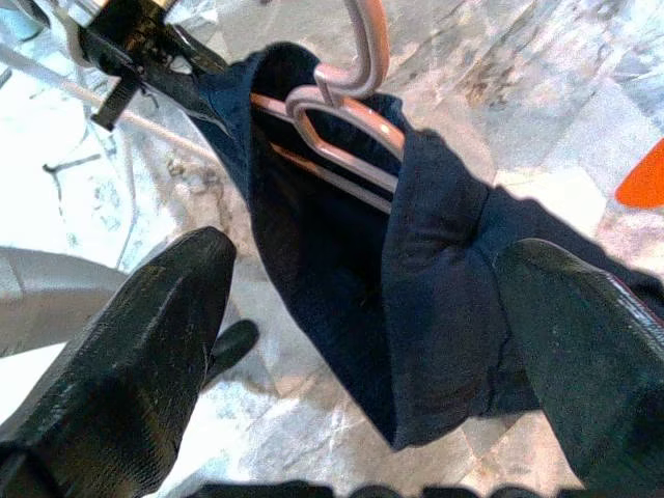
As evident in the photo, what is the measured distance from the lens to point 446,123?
1.07 meters

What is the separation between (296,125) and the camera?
0.23m

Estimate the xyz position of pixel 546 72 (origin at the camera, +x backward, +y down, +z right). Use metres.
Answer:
(-1.110, -0.457, 0.570)

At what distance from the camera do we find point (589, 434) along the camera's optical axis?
71mm

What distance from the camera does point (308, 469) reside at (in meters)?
0.76

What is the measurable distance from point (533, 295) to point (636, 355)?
1.07 inches

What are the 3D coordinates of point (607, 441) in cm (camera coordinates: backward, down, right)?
(-6.6, 3.1, 4.4)

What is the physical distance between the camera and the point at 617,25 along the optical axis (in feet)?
3.79

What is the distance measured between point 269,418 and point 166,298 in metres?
0.81

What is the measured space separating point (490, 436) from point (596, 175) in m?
0.63

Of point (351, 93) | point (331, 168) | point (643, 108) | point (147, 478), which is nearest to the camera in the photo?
point (147, 478)

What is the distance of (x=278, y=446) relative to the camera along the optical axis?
0.78 m

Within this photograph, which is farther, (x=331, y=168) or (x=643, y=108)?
(x=643, y=108)

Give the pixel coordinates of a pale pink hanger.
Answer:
(347,108)

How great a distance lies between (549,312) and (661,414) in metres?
0.03

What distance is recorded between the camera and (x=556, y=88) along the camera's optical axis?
1.08m

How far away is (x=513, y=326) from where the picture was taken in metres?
0.10

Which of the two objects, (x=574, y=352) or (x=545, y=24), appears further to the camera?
(x=545, y=24)
